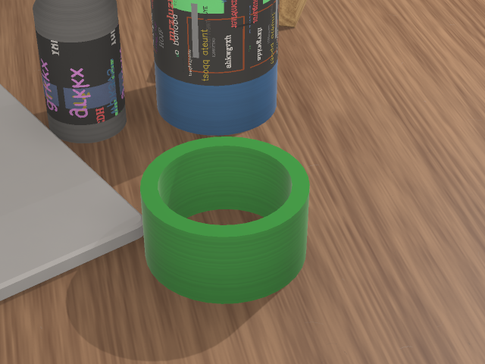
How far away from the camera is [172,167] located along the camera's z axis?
0.563 m

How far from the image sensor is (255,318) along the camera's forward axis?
523 mm

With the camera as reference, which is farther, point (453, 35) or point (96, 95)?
point (453, 35)

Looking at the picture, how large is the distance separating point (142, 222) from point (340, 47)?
10.95 inches

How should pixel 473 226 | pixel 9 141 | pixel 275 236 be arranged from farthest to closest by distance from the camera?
1. pixel 9 141
2. pixel 473 226
3. pixel 275 236

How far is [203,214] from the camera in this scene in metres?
0.598

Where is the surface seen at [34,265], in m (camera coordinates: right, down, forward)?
(-0.117, 0.047, 0.540)

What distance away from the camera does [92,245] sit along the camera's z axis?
0.556 metres

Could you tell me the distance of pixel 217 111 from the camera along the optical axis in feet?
2.157

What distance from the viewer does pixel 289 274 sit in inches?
21.33

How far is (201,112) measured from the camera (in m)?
0.660

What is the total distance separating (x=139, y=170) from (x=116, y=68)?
0.234 feet

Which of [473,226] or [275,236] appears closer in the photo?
[275,236]

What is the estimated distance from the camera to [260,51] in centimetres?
64.4

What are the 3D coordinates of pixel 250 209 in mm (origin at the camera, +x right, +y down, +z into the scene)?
(5, 17, 598)

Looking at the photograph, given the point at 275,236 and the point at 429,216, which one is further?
the point at 429,216

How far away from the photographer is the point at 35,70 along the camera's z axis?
74.3cm

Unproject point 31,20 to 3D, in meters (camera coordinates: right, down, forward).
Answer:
(-0.179, -0.137, 0.813)

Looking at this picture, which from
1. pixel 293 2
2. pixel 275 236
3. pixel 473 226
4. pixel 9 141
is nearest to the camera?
pixel 275 236

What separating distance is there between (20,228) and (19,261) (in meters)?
0.030

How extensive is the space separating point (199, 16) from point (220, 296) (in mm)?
192

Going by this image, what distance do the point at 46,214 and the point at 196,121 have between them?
0.137m

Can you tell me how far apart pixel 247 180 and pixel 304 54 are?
8.30 inches
